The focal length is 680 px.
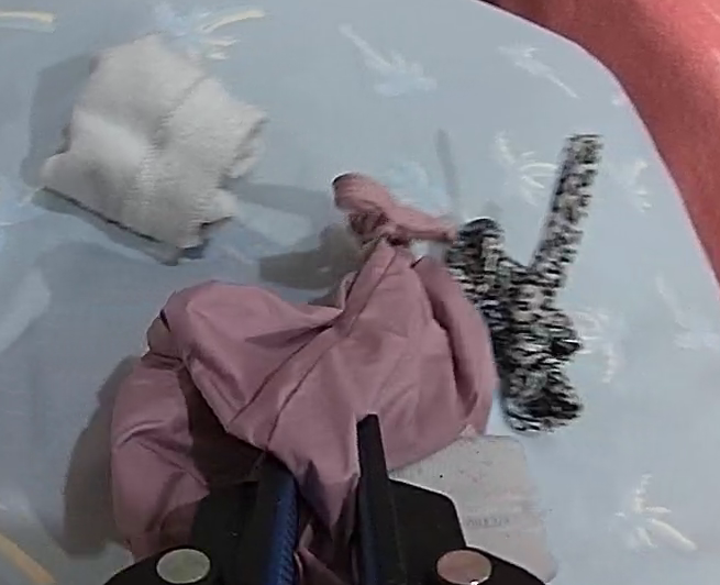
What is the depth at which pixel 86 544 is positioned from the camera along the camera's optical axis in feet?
0.498

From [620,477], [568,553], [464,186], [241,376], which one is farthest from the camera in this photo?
[464,186]

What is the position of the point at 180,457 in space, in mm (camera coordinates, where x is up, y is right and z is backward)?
(-33, -35, -129)

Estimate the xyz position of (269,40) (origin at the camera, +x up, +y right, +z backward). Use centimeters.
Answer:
(10.6, -3.7, -26.9)

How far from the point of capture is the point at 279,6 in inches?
11.14

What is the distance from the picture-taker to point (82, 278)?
7.26 inches

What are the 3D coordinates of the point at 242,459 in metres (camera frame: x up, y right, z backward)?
(-0.033, -0.023, -0.131)

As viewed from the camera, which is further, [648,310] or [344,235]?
[648,310]

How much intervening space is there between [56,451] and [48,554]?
27 millimetres

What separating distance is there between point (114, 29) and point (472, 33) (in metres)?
0.206

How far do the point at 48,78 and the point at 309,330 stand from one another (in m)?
0.141

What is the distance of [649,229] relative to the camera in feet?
1.155

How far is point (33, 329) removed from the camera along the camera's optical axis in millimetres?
170

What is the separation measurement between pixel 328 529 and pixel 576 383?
0.602ft

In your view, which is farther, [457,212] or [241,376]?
[457,212]

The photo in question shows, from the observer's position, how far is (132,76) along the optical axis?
172 millimetres

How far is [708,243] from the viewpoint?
493 millimetres

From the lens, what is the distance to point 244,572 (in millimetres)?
79

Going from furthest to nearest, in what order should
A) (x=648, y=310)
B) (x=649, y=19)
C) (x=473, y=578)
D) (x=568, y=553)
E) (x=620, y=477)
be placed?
(x=649, y=19) → (x=648, y=310) → (x=620, y=477) → (x=568, y=553) → (x=473, y=578)

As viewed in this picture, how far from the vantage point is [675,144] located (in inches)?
19.50

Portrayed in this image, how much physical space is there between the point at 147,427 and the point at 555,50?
0.370m

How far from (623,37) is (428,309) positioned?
46.2 cm

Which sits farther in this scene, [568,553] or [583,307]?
[583,307]
